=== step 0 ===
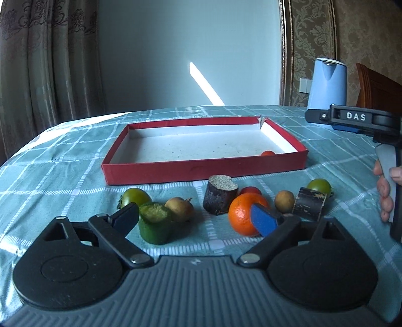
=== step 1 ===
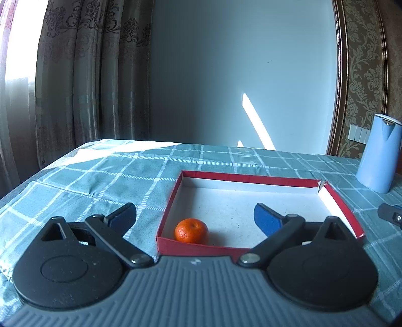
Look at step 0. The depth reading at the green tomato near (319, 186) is 19.1 cm.
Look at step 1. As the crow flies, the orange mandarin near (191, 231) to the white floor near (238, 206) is 13.1 cm.
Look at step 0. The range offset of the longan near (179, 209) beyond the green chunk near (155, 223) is 2.4 cm.
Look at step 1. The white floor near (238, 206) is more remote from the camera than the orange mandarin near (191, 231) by 10.2 cm.
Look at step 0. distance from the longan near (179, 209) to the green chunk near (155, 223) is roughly 3.2 cm
